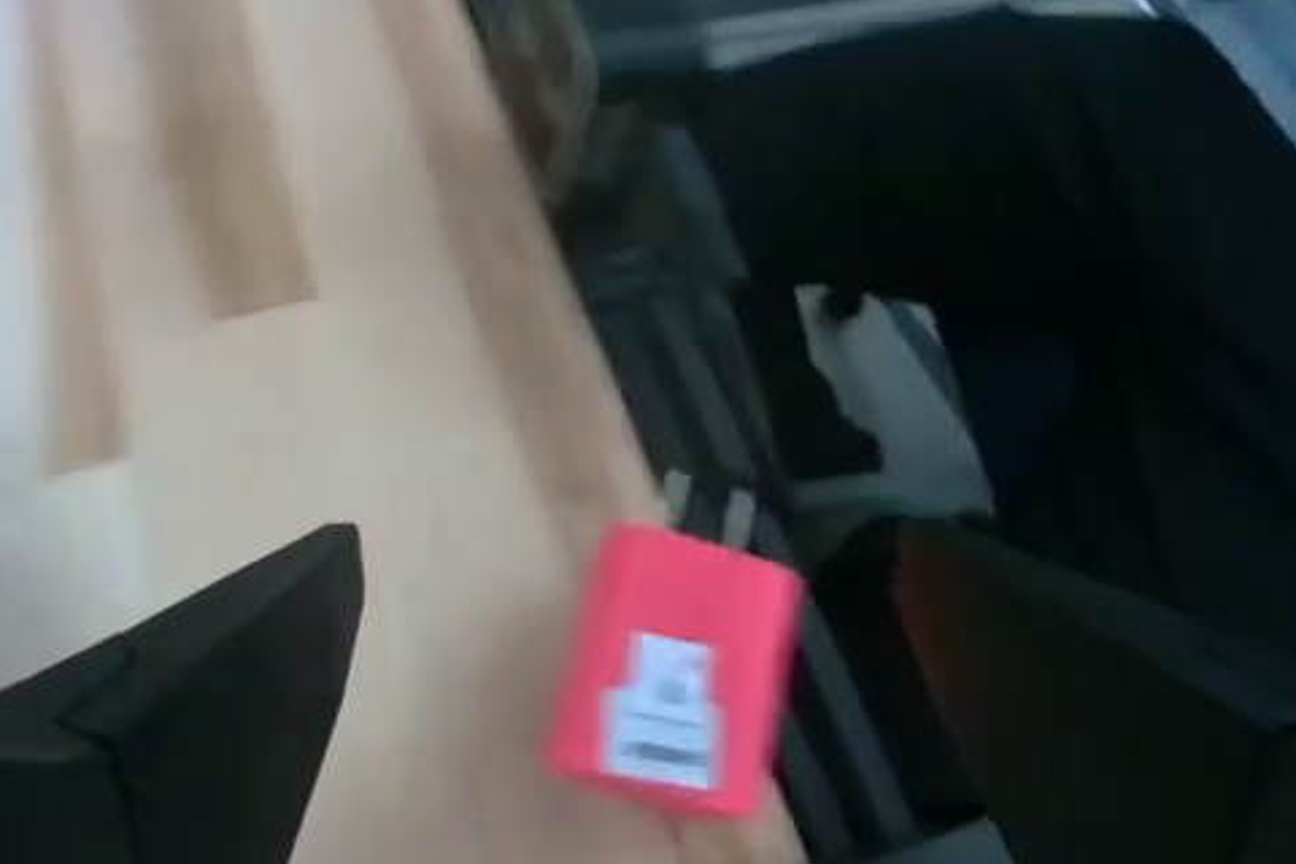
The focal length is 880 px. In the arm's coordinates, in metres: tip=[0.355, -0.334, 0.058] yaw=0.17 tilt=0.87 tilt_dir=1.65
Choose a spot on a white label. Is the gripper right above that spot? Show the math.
White label: at (670, 670)
Spot straight below the gripper: (599, 644)
Error right in the image ≈ 0.011 m
Error up in the image ≈ -0.004 m
Image right, in the arm's axes = (cos(yaw), sin(yaw)) = (cos(0.17), sin(0.17)) = (0.986, 0.169)
Image up, in the arm's axes = (-sin(yaw), cos(yaw)) = (-0.169, 0.986)
Move = error right × image right + error up × image up = 0.011 × (0.986, 0.169) + (-0.004) × (-0.169, 0.986) = (0.012, -0.002) m
Goal = tip + move = (0.355, -0.334) + (0.012, -0.002) = (0.367, -0.336) m
Distance to move = √(0.012² + (-0.002)²) = 0.012 m
Lined up (within 0.02 m)? 0.012 < 0.02, so yes
